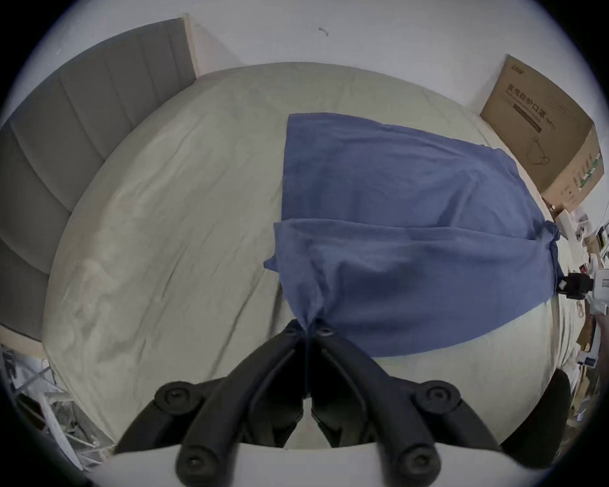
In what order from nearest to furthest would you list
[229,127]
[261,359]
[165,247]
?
[261,359] < [165,247] < [229,127]

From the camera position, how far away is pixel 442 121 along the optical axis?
0.35 metres

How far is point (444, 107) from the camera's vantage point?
1.395ft

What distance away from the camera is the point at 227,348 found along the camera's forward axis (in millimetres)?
127

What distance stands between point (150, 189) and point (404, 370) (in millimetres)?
371

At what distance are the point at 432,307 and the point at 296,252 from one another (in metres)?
0.14

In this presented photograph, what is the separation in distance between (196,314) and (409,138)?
1.281 feet

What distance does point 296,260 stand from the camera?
15.4 centimetres

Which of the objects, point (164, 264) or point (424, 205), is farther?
point (424, 205)

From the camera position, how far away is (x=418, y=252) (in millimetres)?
164

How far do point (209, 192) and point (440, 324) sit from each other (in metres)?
0.28

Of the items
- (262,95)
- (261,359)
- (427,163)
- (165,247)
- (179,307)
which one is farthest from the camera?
(262,95)

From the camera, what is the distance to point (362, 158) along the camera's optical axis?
225 mm

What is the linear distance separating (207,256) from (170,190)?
4.92 inches

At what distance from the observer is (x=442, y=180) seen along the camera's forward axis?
0.21m

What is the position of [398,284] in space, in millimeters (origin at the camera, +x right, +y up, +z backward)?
(84, -36, -150)

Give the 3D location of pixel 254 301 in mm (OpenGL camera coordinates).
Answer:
(-41, -48, -145)

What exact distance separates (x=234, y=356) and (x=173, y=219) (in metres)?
0.16

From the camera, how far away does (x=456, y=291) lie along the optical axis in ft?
0.49

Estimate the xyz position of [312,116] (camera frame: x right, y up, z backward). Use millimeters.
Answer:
(13, 220, -277)

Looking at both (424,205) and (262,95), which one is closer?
(424,205)

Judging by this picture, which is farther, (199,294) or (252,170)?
(252,170)

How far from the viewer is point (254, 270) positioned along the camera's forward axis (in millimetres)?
158
